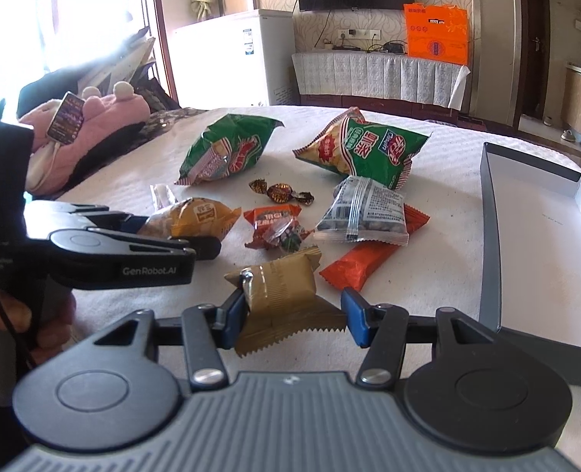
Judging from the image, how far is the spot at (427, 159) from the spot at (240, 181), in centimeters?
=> 26.0 cm
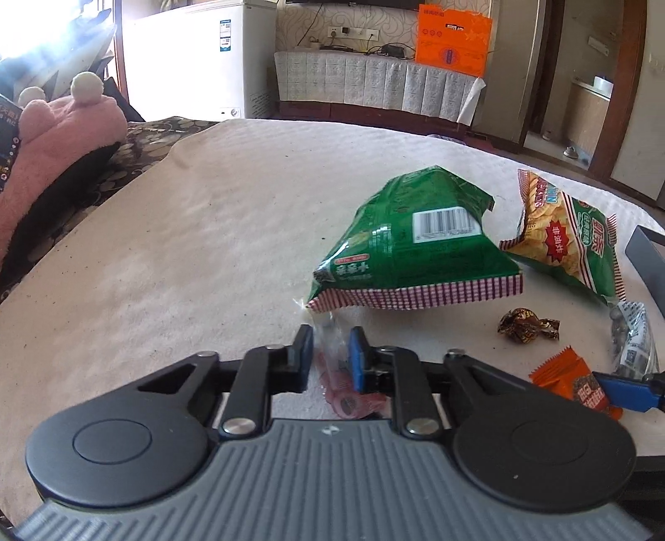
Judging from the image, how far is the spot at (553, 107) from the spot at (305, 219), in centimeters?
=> 376.8 cm
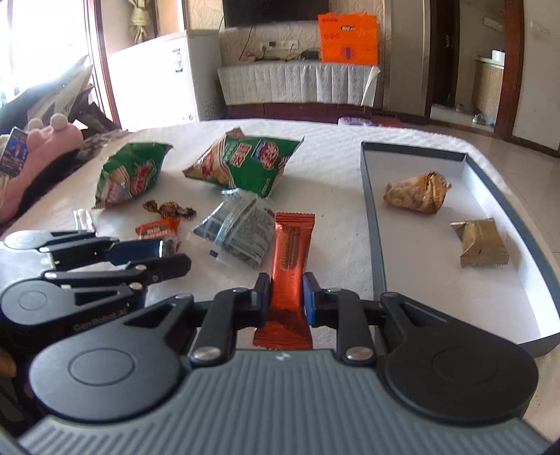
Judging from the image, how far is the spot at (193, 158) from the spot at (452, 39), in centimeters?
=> 366.3 cm
